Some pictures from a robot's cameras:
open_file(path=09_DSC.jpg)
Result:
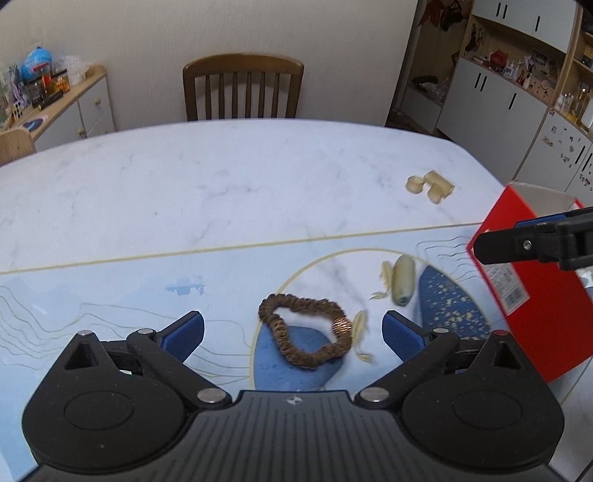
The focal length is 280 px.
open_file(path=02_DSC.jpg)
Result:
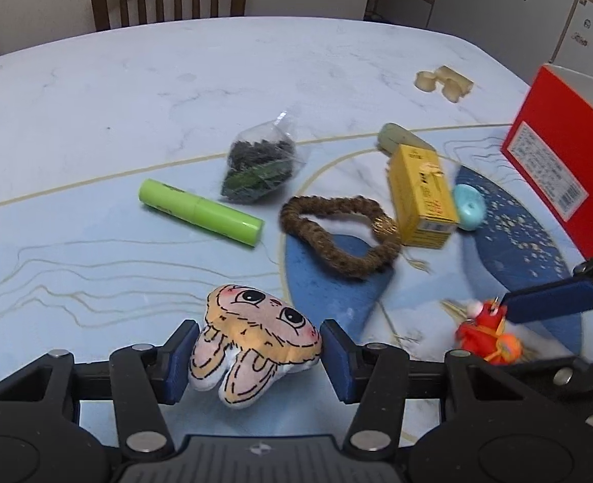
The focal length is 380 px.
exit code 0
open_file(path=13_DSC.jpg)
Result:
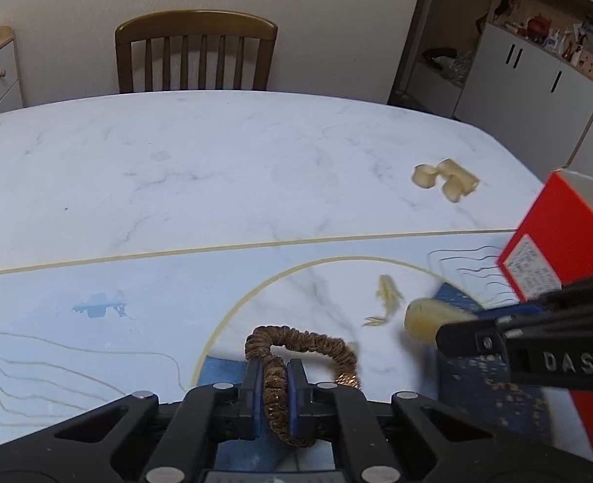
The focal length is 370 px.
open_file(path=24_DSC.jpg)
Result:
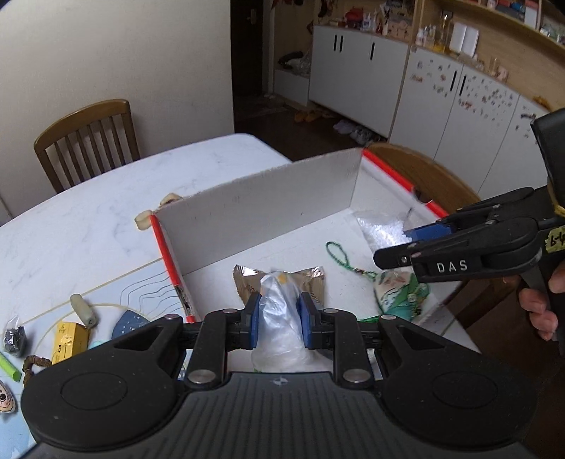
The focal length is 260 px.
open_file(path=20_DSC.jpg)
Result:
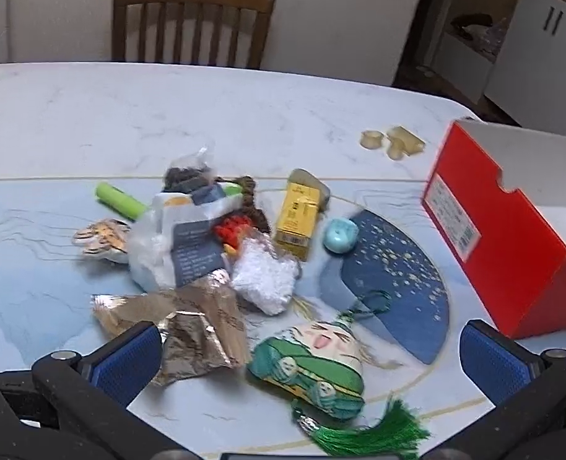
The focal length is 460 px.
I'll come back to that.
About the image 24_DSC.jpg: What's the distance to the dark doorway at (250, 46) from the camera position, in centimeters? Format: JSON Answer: {"value_cm": 237.8}
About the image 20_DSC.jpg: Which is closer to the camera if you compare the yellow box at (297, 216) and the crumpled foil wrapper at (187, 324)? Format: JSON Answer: {"value": "crumpled foil wrapper"}
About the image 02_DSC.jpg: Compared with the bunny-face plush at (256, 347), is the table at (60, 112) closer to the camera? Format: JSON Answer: {"value": false}
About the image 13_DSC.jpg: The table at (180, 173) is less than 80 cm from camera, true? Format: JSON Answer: {"value": true}
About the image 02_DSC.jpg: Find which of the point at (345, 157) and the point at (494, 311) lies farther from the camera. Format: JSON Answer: {"value": "point at (345, 157)"}
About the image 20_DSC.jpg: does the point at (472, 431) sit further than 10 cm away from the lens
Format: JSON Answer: {"value": false}
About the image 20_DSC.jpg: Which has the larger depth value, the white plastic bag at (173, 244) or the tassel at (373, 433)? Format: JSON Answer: {"value": "white plastic bag"}
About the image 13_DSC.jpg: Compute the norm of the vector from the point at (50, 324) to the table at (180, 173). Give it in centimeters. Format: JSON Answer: {"value_cm": 17.5}
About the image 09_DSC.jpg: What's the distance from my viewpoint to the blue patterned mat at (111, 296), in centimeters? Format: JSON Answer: {"value_cm": 21.2}
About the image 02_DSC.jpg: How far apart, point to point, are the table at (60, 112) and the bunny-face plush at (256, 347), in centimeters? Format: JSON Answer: {"value_cm": 30.1}
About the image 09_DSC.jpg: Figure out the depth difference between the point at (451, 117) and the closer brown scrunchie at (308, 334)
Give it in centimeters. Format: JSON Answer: {"value_cm": 182.5}
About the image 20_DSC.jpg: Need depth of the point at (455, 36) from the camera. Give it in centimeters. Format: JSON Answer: {"value_cm": 286.0}
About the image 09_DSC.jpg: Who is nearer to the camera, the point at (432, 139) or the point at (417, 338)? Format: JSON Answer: {"value": "point at (417, 338)"}
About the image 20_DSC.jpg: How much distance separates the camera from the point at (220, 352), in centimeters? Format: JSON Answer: {"value_cm": 27.8}
